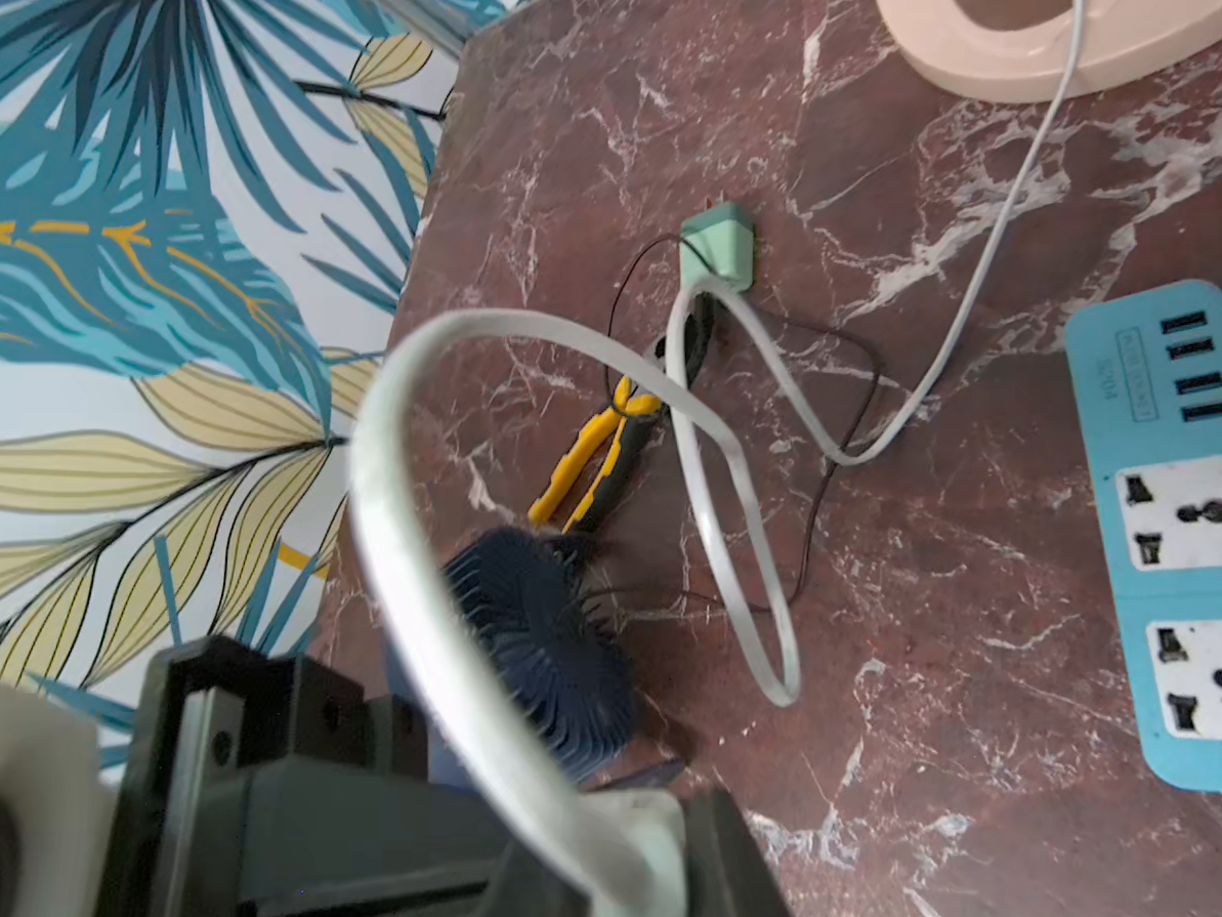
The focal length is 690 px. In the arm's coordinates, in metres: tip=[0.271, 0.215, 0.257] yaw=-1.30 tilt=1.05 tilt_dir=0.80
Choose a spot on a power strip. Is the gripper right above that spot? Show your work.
Power strip: at (1204, 547)
Spot straight below the gripper: (1054, 766)
Gap right in the picture ≈ 0.064 m
Gap up in the picture ≈ 0.065 m
Picture right, in the arm's axes = (cos(yaw), sin(yaw)) = (cos(-1.30), sin(-1.30)) = (0.267, -0.964)
Picture up, in the arm's axes = (-sin(yaw), cos(yaw)) = (0.964, 0.267)
Move = gap right * picture right + gap up * picture up = 0.064 * (0.267, -0.964) + 0.065 * (0.964, 0.267) = (0.080, -0.044) m
New position = tip + move = (0.271, 0.215) + (0.080, -0.044) = (0.351, 0.171) m
Length of the move = sqrt(0.080^2 + (-0.044)^2) = 0.091 m
Lined up (within 0.02 m)? 0.091 >= 0.02, so no
